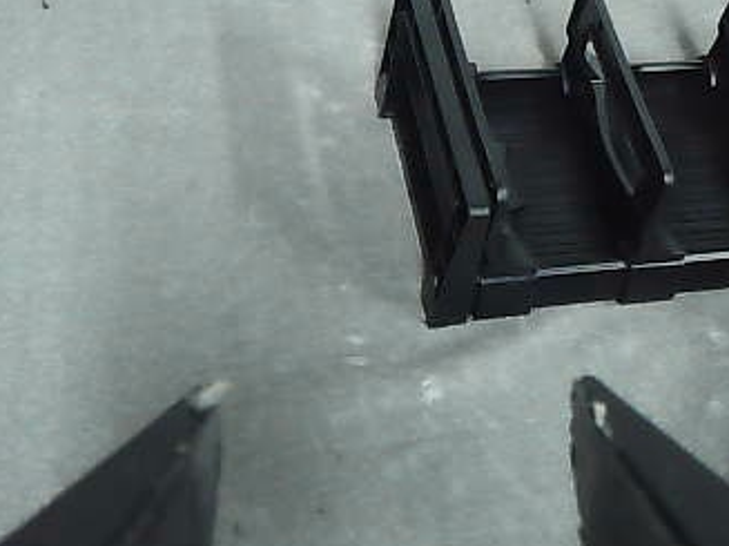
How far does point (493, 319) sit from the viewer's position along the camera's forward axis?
40.8 cm

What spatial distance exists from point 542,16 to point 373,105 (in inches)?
4.38

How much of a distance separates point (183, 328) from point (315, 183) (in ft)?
0.283

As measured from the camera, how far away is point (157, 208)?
1.366 feet

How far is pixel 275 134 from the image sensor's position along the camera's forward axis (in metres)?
0.443

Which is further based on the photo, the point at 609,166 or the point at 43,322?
the point at 609,166

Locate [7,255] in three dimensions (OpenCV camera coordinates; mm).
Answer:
(-137, -7, 397)

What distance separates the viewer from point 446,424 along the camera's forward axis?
15.04 inches

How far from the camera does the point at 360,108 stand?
0.457 meters

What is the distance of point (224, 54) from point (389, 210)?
0.112m

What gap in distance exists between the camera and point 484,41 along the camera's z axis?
490 millimetres

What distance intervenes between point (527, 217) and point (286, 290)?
0.109 metres

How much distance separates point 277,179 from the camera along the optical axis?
431mm

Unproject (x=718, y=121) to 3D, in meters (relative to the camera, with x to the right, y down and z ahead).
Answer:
(0.167, -0.071, 0.467)

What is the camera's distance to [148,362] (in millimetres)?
381

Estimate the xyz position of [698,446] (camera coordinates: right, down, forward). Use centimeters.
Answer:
(12.7, 6.6, 39.0)

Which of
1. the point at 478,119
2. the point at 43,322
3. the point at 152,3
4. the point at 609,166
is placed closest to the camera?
the point at 478,119

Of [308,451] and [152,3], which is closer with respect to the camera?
[308,451]

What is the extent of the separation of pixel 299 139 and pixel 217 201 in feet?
0.161

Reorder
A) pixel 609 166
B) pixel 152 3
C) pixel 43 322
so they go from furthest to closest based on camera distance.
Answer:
pixel 152 3 → pixel 609 166 → pixel 43 322

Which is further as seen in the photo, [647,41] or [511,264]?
[647,41]

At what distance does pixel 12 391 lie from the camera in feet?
1.214

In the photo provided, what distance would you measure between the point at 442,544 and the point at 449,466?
2.8cm
